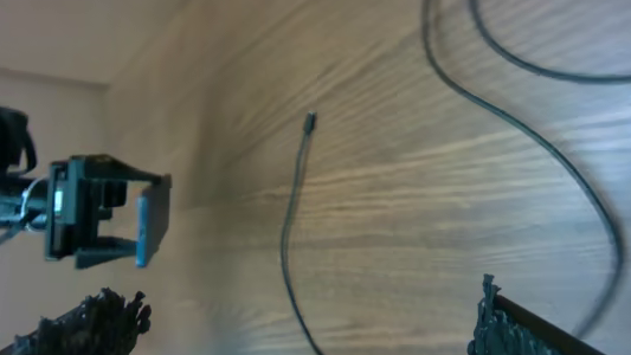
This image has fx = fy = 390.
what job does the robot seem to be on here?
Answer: Probably handling cables
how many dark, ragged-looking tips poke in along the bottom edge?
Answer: Two
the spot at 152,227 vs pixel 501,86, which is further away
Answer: the spot at 152,227
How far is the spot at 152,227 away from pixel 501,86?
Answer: about 34.3cm
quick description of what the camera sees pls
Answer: Dark cables lie on a brown wood-grain surface, with a black mechanical part holding a blue-grey pad at the left and two dark ragged tips along the bottom edge.
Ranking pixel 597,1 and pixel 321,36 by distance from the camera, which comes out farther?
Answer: pixel 321,36
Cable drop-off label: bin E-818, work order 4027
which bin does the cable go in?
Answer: E-818
